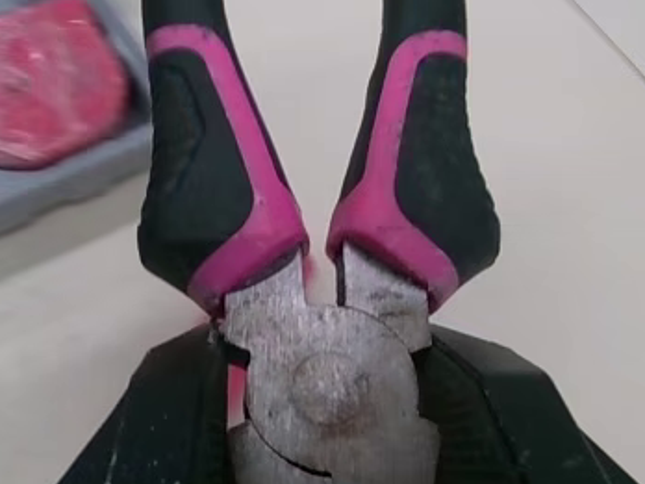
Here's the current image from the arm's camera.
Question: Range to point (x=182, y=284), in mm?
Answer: The estimated depth of point (x=182, y=284) from the camera is 89 mm.

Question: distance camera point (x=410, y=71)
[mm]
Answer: The camera is separated from point (x=410, y=71) by 99 mm.

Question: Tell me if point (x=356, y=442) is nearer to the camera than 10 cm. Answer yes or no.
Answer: yes

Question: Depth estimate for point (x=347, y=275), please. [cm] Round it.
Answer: Seen from the camera, point (x=347, y=275) lies at a depth of 9 cm.

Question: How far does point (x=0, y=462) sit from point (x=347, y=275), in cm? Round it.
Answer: The segment joining point (x=347, y=275) and point (x=0, y=462) has a length of 13 cm.

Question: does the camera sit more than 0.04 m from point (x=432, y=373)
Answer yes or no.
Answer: yes

